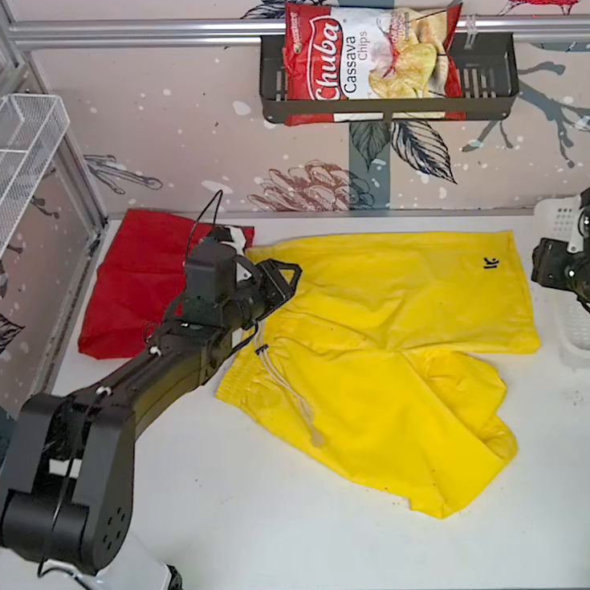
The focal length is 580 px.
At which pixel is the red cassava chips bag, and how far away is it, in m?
(333, 54), 0.910 m
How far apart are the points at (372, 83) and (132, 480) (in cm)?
66.3
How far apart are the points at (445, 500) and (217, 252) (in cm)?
47.3
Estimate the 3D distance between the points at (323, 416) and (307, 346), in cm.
13.3
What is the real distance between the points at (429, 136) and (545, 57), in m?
0.258
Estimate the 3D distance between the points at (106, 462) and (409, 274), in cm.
74.0
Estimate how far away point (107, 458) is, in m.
0.469
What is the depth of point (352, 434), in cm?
90.3
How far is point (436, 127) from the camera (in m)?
1.154
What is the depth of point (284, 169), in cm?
121.9
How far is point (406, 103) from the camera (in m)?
0.911
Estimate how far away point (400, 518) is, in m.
0.845
